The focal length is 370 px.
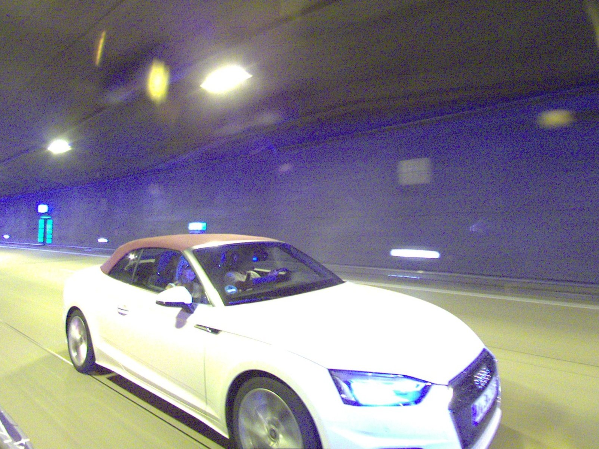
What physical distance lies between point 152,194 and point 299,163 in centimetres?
1006

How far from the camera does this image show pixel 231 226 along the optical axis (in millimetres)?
15426

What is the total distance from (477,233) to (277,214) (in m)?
6.87

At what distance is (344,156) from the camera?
12.1 m

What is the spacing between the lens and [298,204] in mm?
13204

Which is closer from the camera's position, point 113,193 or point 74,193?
point 113,193

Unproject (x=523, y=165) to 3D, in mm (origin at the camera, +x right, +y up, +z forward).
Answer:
(5267, 1342, 8951)

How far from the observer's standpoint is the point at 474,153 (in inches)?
379

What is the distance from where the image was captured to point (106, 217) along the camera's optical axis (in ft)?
74.7

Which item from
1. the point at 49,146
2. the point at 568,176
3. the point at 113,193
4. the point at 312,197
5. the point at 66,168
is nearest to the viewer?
the point at 568,176

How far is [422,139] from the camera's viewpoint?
10.5m

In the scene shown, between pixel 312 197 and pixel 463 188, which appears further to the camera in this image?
pixel 312 197

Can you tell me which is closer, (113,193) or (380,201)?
(380,201)

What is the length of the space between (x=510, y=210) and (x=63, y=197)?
1137 inches

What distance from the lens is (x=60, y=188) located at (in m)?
27.2

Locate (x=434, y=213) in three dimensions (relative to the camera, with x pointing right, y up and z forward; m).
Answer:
(3.64, 0.29, 10.18)

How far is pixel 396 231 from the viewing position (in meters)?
10.9

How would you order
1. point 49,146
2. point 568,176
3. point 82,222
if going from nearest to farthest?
point 568,176 < point 49,146 < point 82,222

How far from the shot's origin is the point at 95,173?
71.8 ft

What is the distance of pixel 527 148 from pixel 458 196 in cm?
183

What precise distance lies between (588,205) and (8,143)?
19.6 m

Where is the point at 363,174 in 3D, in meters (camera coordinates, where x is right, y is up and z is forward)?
(1.97, 1.50, 11.56)

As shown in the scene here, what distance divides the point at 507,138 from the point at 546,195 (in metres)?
1.58
